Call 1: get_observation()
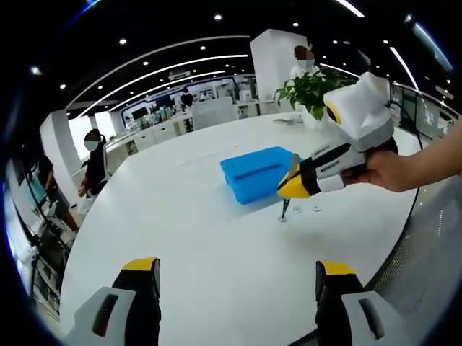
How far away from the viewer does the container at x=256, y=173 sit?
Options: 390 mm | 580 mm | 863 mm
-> 390 mm
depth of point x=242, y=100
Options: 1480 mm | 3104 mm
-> 3104 mm
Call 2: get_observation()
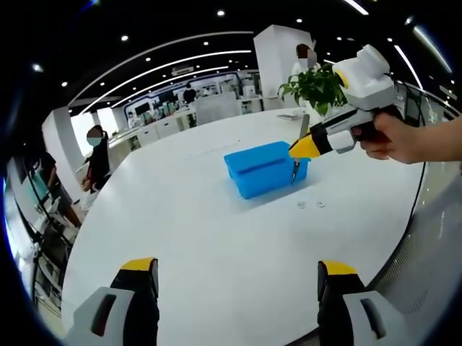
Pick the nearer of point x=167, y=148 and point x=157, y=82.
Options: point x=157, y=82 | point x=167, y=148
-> point x=167, y=148
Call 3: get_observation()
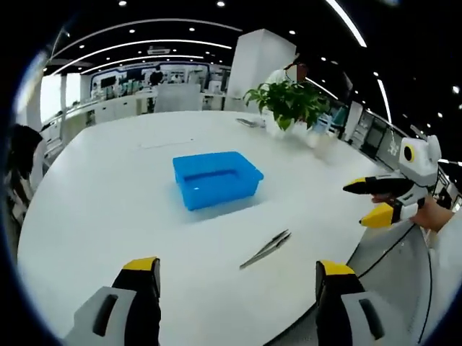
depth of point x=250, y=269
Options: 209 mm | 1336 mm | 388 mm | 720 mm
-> 209 mm
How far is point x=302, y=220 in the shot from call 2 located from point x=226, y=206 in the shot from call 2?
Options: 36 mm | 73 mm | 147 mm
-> 147 mm
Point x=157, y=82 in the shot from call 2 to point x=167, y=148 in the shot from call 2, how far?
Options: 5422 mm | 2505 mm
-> 5422 mm
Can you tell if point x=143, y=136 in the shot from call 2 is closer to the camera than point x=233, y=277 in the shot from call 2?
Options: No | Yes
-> No
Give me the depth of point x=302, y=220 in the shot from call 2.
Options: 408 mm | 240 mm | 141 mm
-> 240 mm
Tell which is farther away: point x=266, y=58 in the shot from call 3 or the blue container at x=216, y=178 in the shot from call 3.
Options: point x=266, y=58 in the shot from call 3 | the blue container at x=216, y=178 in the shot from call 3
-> point x=266, y=58 in the shot from call 3
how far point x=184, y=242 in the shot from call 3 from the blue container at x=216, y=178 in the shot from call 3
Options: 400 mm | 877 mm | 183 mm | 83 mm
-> 183 mm
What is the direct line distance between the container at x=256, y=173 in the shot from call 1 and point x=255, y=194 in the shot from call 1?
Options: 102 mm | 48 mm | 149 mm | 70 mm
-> 102 mm
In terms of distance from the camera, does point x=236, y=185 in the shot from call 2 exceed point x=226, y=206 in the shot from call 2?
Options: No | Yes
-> Yes
